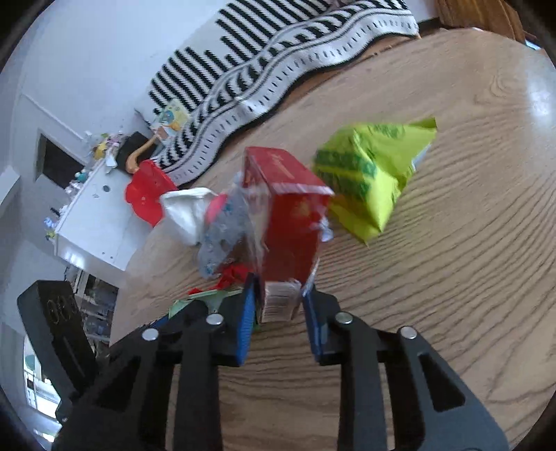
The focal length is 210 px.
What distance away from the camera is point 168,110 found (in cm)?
112.4

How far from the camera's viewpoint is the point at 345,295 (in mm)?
117

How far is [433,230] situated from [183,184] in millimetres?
1085

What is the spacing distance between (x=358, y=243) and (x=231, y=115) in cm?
83.0

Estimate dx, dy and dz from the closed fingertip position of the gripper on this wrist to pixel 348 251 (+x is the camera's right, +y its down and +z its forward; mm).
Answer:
(43, -21, 1)

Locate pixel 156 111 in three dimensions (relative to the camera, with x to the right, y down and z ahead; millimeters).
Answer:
(-859, -816, 1151)

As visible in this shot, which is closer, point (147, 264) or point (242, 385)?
point (242, 385)

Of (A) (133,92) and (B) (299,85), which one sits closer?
(B) (299,85)

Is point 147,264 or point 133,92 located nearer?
point 147,264

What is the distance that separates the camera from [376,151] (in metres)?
0.098

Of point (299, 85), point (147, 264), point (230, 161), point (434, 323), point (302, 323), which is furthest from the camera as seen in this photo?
point (299, 85)

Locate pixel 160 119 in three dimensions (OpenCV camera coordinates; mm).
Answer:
(-813, -738, 1156)

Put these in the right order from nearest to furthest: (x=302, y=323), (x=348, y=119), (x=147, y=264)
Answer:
(x=302, y=323) < (x=348, y=119) < (x=147, y=264)

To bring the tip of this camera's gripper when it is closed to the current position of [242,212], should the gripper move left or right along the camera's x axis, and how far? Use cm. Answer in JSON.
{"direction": "left", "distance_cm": 2.7}

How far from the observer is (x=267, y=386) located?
0.115 m

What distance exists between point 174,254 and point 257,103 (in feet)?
2.251

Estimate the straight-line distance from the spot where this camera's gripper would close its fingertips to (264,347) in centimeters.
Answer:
5.0

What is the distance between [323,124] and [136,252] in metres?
0.599

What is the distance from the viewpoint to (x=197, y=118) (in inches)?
32.15

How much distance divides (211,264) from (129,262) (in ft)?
1.791

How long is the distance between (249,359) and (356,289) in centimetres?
9.3

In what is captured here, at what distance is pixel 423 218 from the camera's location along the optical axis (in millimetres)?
106

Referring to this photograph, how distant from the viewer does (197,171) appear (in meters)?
0.948

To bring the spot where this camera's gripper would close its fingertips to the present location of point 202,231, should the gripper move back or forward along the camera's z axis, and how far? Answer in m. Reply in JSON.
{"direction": "forward", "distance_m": 0.073}

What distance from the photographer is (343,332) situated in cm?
7.2

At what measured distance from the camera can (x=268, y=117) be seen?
0.786 metres

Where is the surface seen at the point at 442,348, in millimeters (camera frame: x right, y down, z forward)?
(79, 59, 67)
